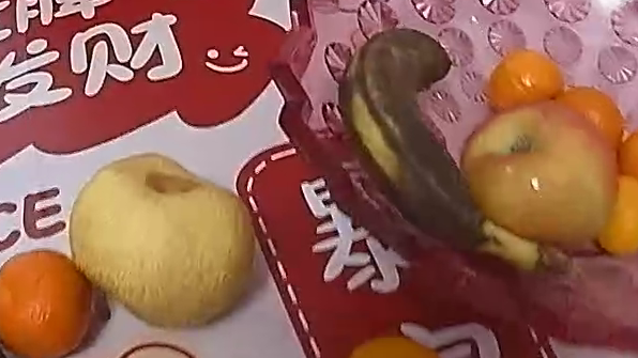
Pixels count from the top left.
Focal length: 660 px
With y measured downward from the top of the image, whose center has the lower y number, the mandarin seen at 38,302 or the yellow pear?

The yellow pear.

To list the dark banana after the red apple when naming things across the image from one edge to the other, which edge, left or right, do you begin at?

Right.

Suppose the image is mirrored so that its top and bottom trade places. Is the yellow pear then on the right or left side?

Left.

If a card slides sideways across the lens and the dark banana is still visible after the mandarin seen at 38,302 is hidden, which side did the card come from, left or right?

Left.

Which way in the image would the mandarin seen at 38,302 need to slide to cover the red apple, left or right?

Right.

